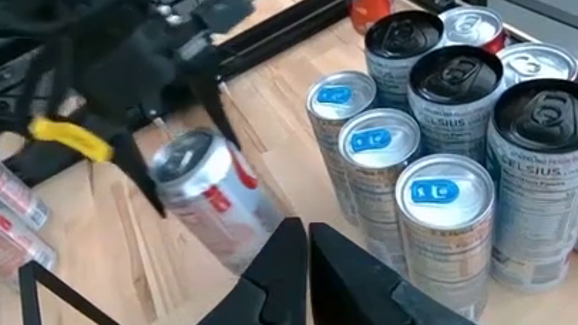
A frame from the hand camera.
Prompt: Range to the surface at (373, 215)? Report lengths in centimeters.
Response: ~31.5 centimeters

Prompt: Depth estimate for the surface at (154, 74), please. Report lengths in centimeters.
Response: ~27.6 centimeters

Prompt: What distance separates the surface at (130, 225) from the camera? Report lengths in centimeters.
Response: ~55.6 centimeters

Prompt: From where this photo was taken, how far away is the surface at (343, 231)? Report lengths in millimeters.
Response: ~445 millimeters

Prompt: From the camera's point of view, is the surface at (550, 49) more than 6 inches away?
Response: yes

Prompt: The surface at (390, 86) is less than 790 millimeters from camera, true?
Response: yes

